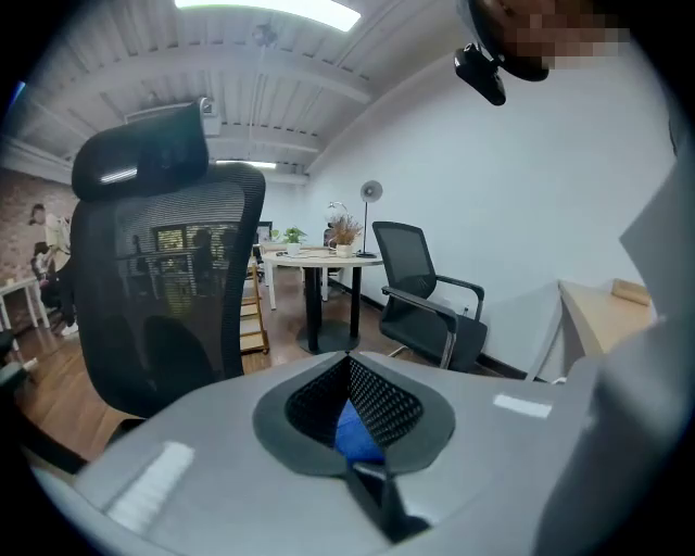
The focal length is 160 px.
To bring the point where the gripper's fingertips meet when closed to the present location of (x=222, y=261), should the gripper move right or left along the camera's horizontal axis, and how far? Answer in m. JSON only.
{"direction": "left", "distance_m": 0.215}

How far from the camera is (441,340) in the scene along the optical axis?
2.103 feet

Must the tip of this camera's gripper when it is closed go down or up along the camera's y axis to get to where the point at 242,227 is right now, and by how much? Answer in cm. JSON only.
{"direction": "up", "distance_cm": 13.0}

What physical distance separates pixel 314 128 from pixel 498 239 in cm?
354.4

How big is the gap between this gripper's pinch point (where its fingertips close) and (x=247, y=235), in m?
0.252

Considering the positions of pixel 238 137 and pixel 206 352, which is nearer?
pixel 206 352

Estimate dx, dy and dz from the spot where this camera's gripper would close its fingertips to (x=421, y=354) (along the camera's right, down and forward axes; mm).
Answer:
(307, 295, 514)

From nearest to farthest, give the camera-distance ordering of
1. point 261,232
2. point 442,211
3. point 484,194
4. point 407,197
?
point 484,194 < point 442,211 < point 407,197 < point 261,232

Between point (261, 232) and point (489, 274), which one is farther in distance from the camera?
point (261, 232)

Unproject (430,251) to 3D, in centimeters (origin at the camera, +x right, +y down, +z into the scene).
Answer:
(73.5, -19.4, 136.7)

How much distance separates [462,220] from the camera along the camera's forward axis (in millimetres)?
1091

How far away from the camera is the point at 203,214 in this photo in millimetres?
214

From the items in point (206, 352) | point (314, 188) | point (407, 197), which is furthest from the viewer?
point (314, 188)

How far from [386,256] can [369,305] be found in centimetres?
141.1

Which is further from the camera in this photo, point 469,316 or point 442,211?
point 442,211

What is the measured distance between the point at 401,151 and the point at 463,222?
102.6 centimetres

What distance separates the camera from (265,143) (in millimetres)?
2428

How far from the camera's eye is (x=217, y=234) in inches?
8.93

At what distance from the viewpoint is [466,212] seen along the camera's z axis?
1049 mm

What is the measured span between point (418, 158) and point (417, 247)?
102.6 cm

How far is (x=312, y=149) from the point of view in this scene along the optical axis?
2835mm

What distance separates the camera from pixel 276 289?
2649 millimetres

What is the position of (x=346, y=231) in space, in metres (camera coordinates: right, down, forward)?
(-0.007, -0.257, 1.000)

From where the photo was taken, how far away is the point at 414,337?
687 mm

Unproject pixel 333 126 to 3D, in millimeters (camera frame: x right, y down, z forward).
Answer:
(-254, -2635, 2361)

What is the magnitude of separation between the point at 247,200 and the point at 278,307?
76.37 inches

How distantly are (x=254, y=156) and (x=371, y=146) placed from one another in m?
3.054
